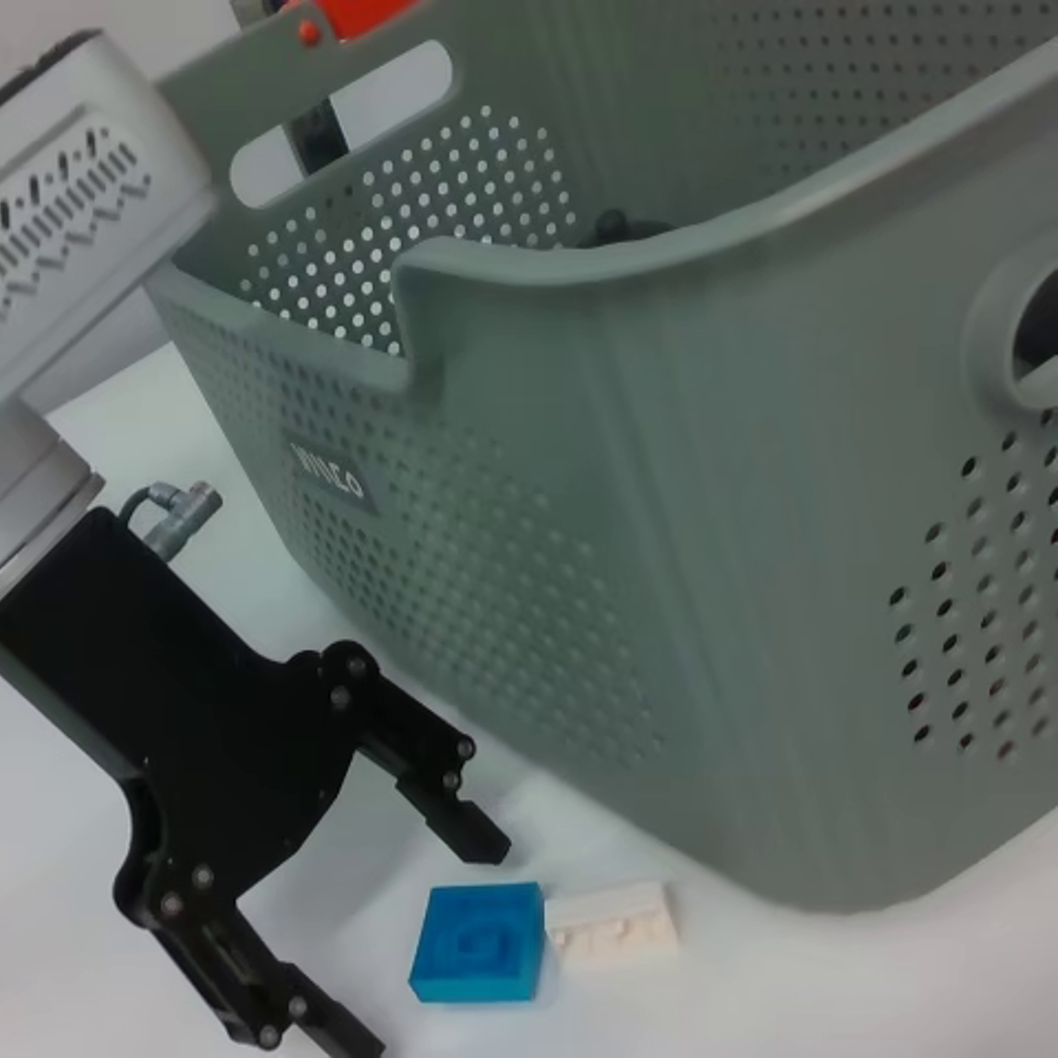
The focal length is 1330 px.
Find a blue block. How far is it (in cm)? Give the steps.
Pixel: (481, 931)
Edges: (419, 943), (543, 943)
Apparent span = 543 - 419 = 124 px
Real span ~ 3.3 cm
Depth = focal length * real span / apparent span = 1330 * 3.3 / 124 = 35.4 cm
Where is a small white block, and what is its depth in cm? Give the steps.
Pixel: (609, 924)
Edges: (548, 929), (671, 917)
Apparent span = sqrt((671 - 548)**2 + (929 - 917)**2) = 124 px
Real span ~ 3.1 cm
Depth = focal length * real span / apparent span = 1330 * 3.1 / 124 = 33.2 cm
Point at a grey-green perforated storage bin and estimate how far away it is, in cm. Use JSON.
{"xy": [693, 501], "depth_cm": 25.3}
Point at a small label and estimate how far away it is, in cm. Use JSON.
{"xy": [336, 472], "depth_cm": 39.3}
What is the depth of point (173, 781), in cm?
30.7
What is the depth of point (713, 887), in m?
0.353
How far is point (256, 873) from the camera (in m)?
0.316
